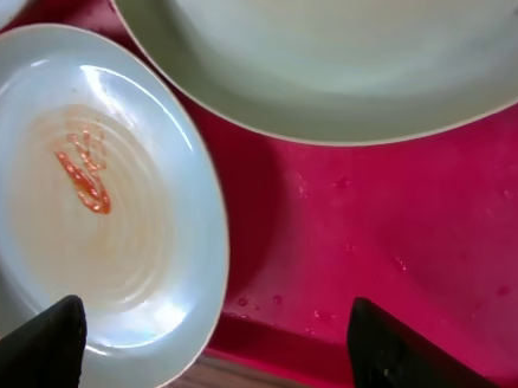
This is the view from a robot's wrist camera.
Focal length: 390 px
Is the plate seen at <79, 199> right of the gripper or left of it?
Left.
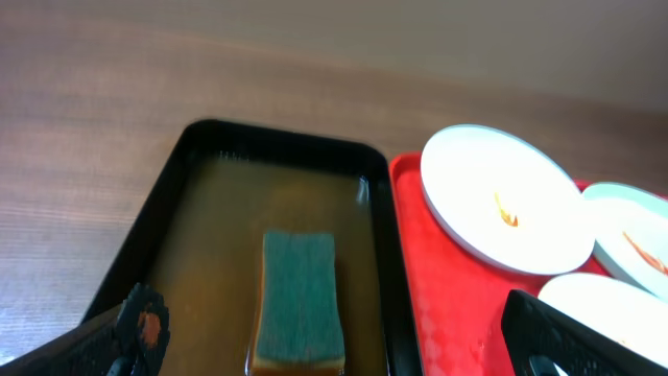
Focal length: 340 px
Is the green sponge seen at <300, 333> right of the gripper or left of it?
Left.
